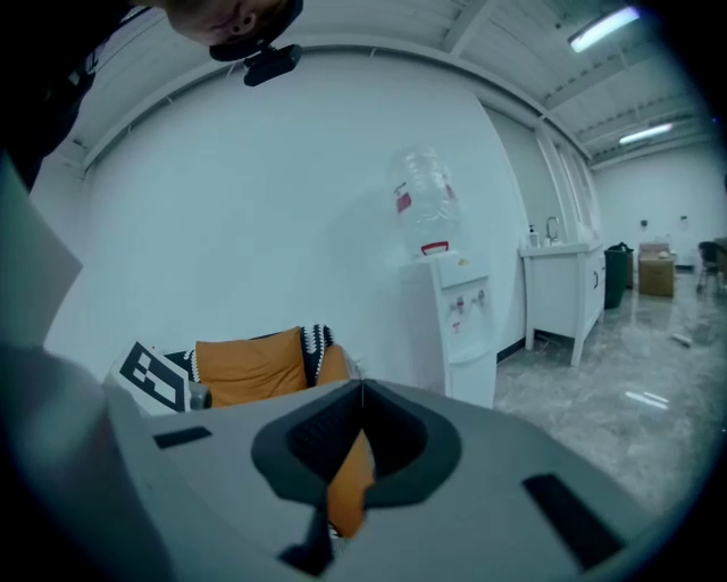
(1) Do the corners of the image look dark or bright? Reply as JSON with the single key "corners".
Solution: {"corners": "dark"}
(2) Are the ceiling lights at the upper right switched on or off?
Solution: The ceiling lights are switched on.
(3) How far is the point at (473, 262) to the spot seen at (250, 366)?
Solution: 926mm
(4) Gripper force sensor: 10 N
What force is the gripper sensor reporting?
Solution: The gripper force sensor is reporting 10 N.
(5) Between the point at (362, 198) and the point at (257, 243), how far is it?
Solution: 559mm
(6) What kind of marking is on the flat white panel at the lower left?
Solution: A black and white blocky, marker-like pattern
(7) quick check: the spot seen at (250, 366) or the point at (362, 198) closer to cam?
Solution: the spot seen at (250, 366)
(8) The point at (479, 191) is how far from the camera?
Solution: 907mm
